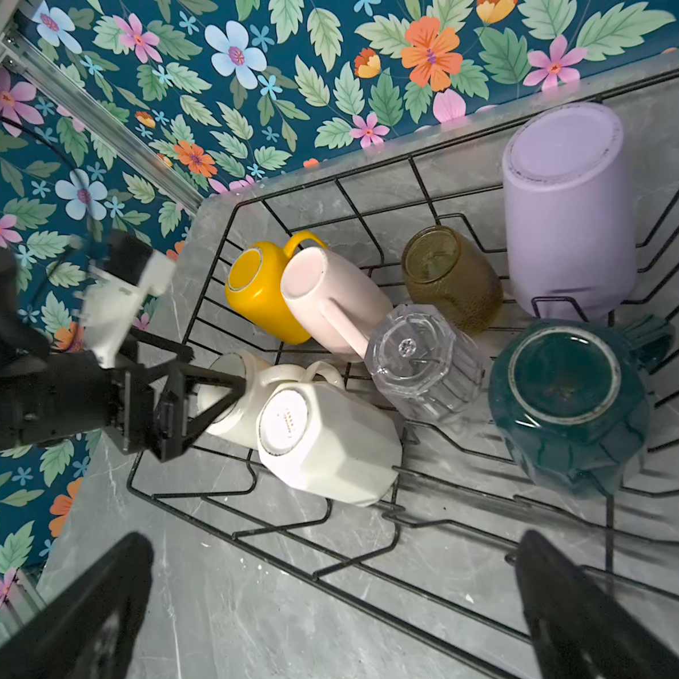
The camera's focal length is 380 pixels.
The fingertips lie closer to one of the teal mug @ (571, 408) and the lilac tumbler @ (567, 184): the teal mug.
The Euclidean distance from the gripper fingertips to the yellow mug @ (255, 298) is 31 cm.
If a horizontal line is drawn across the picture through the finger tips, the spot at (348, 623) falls below it.
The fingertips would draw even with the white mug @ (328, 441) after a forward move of 15 cm.
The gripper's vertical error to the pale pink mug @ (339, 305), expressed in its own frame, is 4 cm down.
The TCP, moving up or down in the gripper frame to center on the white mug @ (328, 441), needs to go 11 cm down.
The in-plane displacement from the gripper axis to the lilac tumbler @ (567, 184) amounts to 13 cm to the right and 6 cm up.
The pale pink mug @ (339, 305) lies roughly 24 cm from the fingertips.
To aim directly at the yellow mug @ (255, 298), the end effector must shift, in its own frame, down.
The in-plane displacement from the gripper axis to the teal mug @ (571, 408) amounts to 11 cm to the right and 2 cm down.
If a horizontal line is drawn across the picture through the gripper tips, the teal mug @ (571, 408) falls above it.
